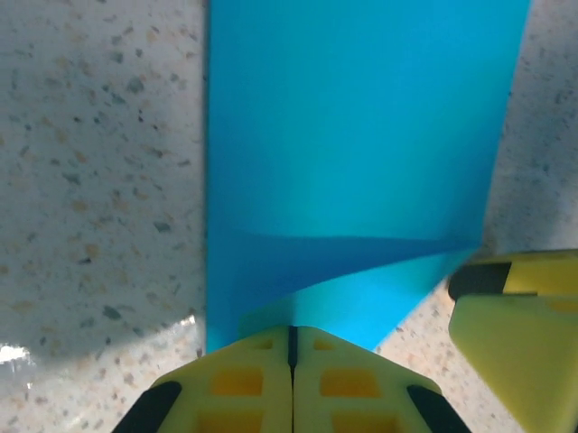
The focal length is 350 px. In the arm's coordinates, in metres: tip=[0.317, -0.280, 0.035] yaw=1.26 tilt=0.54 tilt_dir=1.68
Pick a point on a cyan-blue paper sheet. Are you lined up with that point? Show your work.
Cyan-blue paper sheet: pixel (356, 113)
Where the gripper would land: (264, 311)
Gap right in the picture: about 0.030 m
Gap up in the picture: about 0.059 m
Picture right, in the arm's axes = (cos(yaw), sin(yaw)) = (cos(1.26), sin(1.26)) = (0.306, 0.952)
Picture up, in the arm's axes = (-sin(yaw), cos(yaw)) = (-0.952, 0.306)
Move = gap right * picture right + gap up * picture up = 0.030 * (0.306, 0.952) + 0.059 * (-0.952, 0.306) = (-0.047, 0.047) m
New position = tip + move = (0.317, -0.280) + (-0.047, 0.047) = (0.270, -0.233) m
Length of the move = sqrt((-0.047)^2 + 0.047^2) = 0.066 m
Lined up (within 0.02 m)? 0.066 >= 0.02, so no
